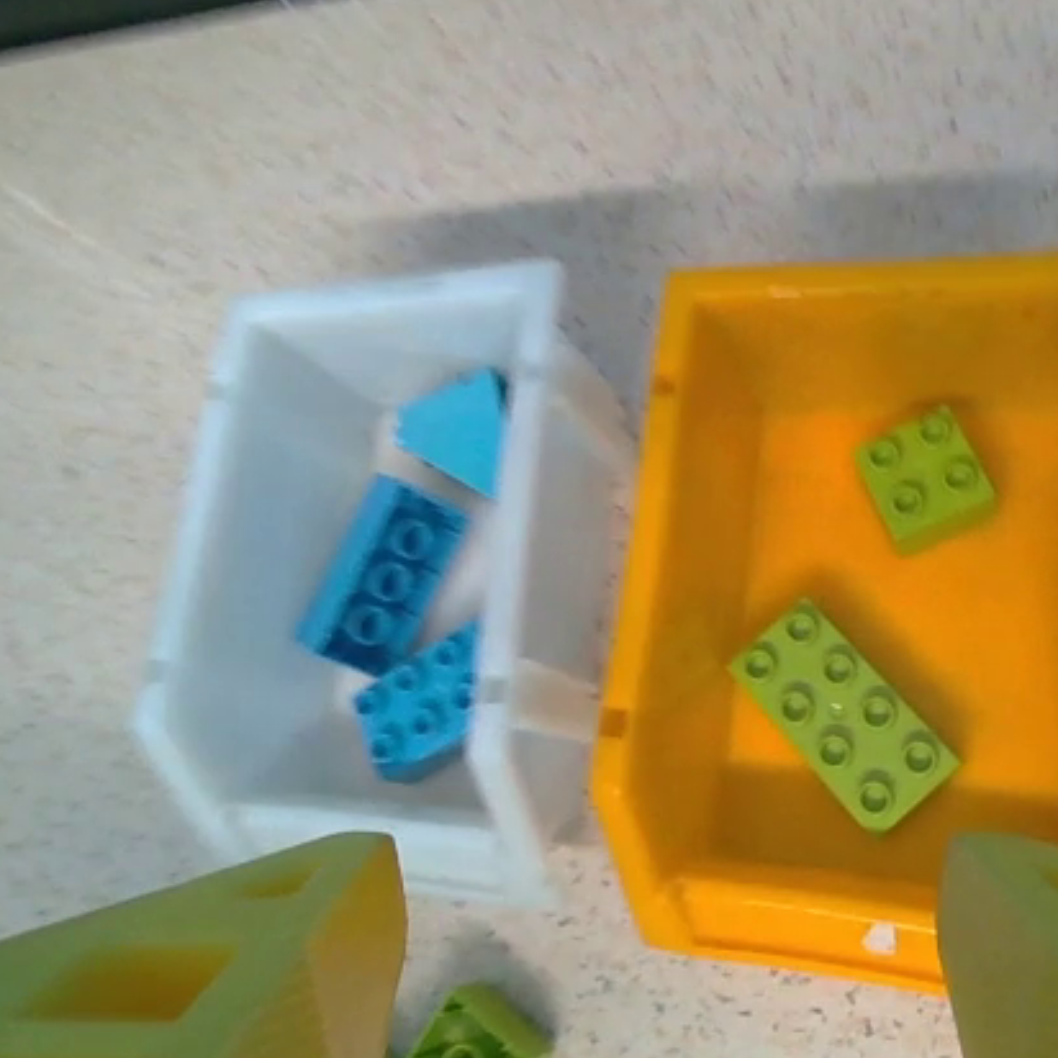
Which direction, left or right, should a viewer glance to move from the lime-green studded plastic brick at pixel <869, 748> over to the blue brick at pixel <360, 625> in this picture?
left
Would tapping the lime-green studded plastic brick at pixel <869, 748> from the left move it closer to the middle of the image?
no
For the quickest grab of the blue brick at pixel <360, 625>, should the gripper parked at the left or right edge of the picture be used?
left
